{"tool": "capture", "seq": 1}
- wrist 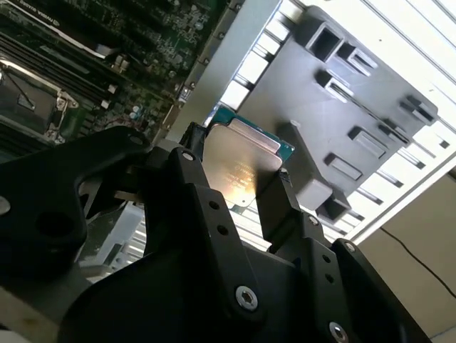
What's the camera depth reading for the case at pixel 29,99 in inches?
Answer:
~12.8 in
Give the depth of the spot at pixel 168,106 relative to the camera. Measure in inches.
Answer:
~13.2 in
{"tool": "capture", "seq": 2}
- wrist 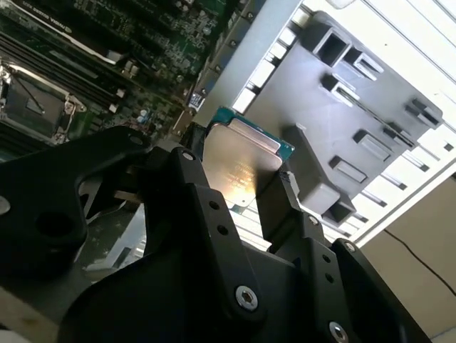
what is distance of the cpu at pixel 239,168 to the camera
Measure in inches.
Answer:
~5.7 in
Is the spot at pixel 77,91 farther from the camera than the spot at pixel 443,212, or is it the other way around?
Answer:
the spot at pixel 443,212
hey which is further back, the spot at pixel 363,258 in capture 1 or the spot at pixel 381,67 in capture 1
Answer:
the spot at pixel 381,67 in capture 1
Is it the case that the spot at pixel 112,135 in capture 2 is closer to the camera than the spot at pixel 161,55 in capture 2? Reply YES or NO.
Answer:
YES
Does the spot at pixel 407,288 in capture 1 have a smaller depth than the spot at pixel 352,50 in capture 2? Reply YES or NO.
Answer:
NO
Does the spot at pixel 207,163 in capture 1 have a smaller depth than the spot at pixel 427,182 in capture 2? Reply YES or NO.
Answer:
YES
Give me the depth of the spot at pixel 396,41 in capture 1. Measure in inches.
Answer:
~12.8 in
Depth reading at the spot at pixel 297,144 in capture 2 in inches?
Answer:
~13.2 in
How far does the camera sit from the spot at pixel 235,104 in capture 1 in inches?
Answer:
~14.1 in
